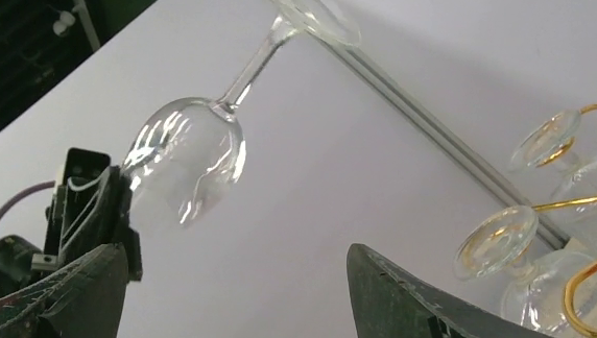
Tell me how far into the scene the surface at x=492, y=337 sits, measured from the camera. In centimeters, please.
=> 7.8
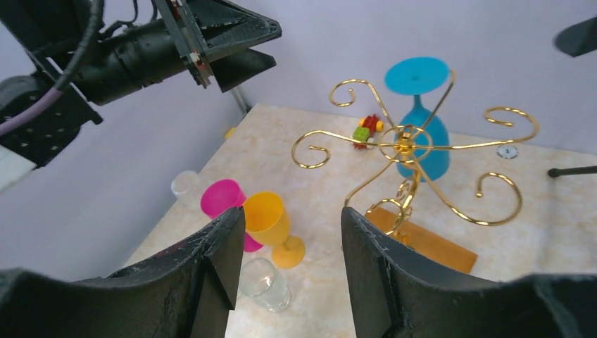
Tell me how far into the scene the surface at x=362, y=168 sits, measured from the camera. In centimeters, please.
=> 74.1
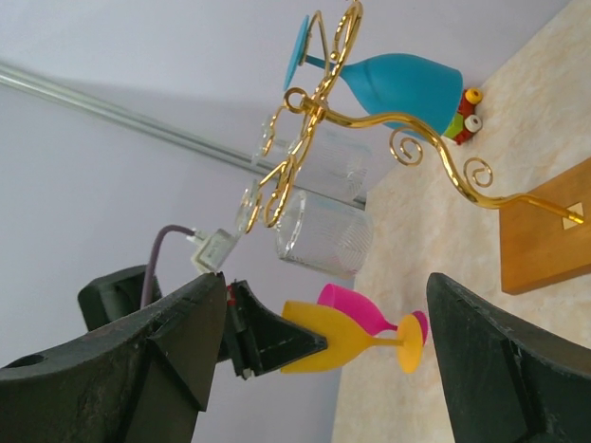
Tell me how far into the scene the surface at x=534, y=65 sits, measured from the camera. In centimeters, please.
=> 58.5
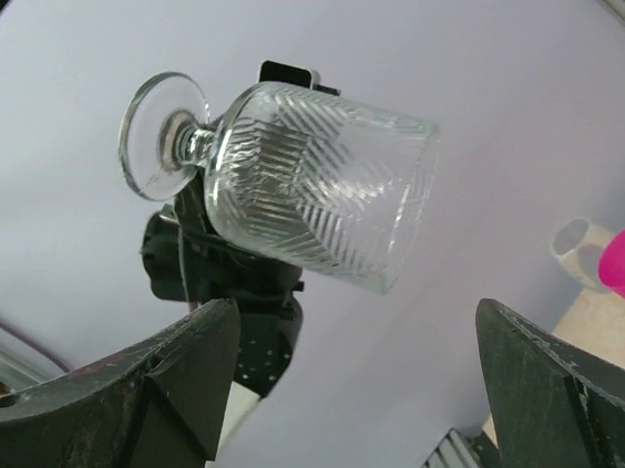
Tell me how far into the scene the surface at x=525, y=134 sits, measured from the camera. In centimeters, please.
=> 75.1
